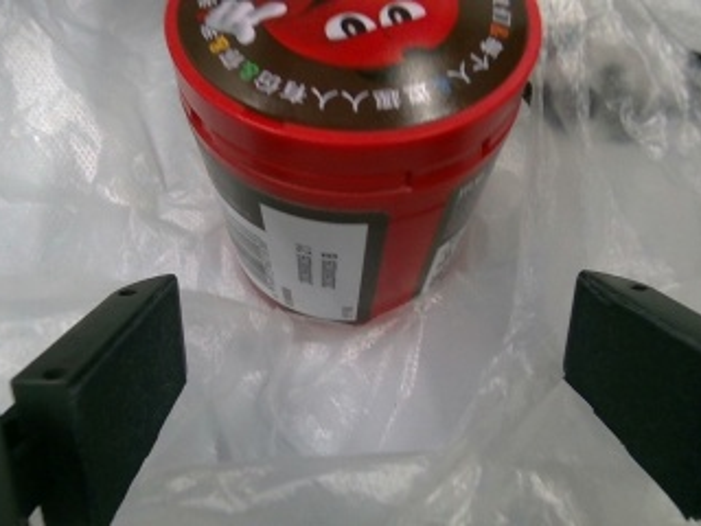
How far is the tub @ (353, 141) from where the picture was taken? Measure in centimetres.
7.0 centimetres
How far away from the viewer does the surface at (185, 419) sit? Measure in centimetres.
10.9 centimetres
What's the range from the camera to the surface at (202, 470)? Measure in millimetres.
107 millimetres
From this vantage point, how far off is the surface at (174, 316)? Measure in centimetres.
8.9 centimetres
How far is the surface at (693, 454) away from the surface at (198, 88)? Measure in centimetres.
9.0 centimetres
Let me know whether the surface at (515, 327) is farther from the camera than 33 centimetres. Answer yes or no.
no
